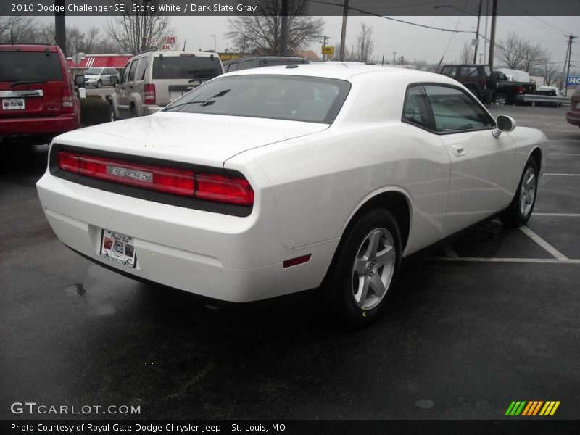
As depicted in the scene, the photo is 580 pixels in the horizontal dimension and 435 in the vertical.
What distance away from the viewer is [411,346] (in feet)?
11.1

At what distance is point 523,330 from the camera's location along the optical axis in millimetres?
3645

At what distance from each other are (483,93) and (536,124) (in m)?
9.26

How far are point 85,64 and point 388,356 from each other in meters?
62.7

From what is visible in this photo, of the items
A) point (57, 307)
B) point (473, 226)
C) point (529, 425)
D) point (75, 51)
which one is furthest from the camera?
point (75, 51)

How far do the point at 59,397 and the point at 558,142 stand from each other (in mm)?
14298

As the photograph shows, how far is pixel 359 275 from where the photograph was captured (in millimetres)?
3520

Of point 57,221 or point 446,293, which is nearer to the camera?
point 57,221

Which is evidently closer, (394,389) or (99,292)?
(394,389)

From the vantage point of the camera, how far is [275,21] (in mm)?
37375

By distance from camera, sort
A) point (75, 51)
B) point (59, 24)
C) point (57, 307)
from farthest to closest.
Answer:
point (75, 51) > point (59, 24) > point (57, 307)

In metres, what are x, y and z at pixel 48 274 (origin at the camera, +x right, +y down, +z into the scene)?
(-1.88, 0.44, 4.57)

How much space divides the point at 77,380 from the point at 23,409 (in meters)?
0.31

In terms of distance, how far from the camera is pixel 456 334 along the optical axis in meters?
3.56

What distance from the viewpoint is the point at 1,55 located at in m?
8.69

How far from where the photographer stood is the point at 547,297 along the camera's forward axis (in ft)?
13.8

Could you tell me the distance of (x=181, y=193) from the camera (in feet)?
9.68

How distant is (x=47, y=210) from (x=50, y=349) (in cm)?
89

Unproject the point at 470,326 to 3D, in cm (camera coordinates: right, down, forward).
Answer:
(113, 68, 368)

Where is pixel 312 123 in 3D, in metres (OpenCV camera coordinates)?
(0.14, -0.56, 3.48)

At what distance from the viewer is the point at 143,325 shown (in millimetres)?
3641

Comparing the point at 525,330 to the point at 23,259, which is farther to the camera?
the point at 23,259

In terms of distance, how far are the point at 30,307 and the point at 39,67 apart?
615 cm
